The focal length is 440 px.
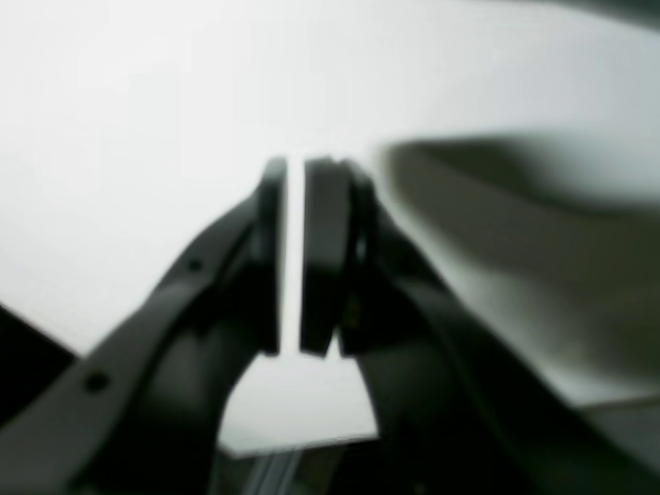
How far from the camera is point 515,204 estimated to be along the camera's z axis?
0.116 m

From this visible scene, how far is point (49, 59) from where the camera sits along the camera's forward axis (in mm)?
133

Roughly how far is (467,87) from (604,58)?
0.026m

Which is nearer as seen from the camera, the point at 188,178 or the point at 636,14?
the point at 636,14

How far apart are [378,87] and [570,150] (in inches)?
1.80

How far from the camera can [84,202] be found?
0.168m

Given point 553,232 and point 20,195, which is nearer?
point 553,232

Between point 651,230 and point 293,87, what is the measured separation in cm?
9.3

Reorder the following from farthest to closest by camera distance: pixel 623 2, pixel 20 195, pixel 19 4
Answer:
1. pixel 20 195
2. pixel 19 4
3. pixel 623 2

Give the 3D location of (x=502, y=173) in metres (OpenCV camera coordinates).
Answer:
(0.041, -0.018, 0.112)

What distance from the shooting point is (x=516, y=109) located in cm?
10.3

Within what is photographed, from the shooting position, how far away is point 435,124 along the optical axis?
11.0 cm

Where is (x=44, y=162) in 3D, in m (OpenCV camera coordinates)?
(-0.109, -0.033, 0.161)

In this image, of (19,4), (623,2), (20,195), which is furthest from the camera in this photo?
(20,195)

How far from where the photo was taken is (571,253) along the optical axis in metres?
0.120

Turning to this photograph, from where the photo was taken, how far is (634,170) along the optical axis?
0.103m

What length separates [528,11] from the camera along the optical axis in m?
0.091

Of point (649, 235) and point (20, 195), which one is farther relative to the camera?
point (20, 195)

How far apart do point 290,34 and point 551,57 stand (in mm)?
57

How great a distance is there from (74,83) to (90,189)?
4.2 cm

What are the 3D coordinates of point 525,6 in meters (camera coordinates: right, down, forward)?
(0.038, -0.047, 0.091)

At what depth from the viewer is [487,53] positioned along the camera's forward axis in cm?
9.7
